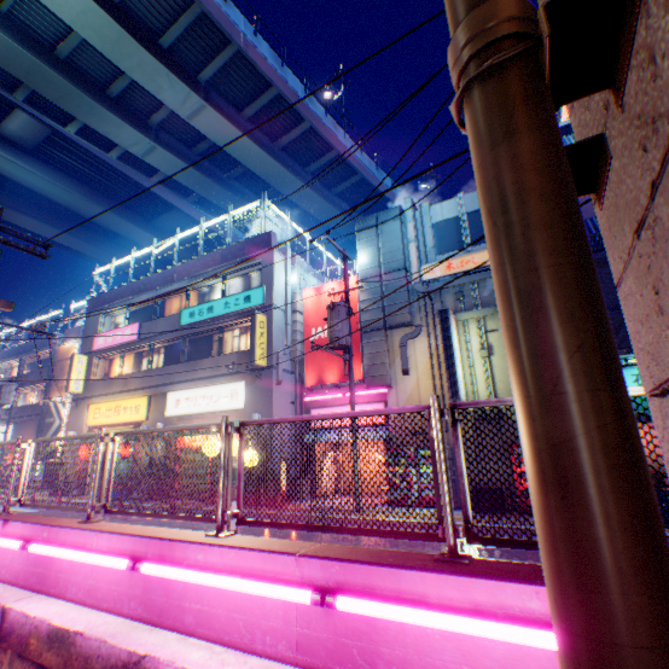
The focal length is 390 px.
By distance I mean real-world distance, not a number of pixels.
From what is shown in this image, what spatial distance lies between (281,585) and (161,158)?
31.4 meters

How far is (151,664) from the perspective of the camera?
3.19m

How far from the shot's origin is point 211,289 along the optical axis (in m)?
21.5

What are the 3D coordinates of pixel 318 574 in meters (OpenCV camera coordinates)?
(-0.15, 2.03, 3.26)

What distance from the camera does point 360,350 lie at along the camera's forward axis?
17234mm

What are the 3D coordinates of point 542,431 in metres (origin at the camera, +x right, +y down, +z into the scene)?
(0.40, 0.19, 0.77)

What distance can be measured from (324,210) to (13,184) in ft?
91.6

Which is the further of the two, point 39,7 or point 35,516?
point 39,7

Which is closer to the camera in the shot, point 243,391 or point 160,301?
point 243,391

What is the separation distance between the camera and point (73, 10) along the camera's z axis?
60.5 feet

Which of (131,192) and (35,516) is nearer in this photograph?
(35,516)

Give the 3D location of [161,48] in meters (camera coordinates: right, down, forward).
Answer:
(-9.87, -16.19, 21.52)

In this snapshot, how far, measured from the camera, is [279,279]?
19.1 metres

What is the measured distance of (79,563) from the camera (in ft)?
15.4

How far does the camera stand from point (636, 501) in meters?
0.69

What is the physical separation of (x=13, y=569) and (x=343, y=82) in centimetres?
3938

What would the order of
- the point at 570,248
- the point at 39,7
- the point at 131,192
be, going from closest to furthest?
1. the point at 570,248
2. the point at 39,7
3. the point at 131,192

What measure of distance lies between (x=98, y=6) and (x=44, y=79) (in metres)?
6.31

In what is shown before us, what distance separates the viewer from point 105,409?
22.6 m

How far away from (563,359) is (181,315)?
73.0 ft

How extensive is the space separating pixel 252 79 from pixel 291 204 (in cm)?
1269

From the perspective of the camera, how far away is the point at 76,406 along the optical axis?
23.9 metres

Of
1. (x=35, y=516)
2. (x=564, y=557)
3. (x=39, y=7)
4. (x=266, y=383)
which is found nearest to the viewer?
(x=564, y=557)
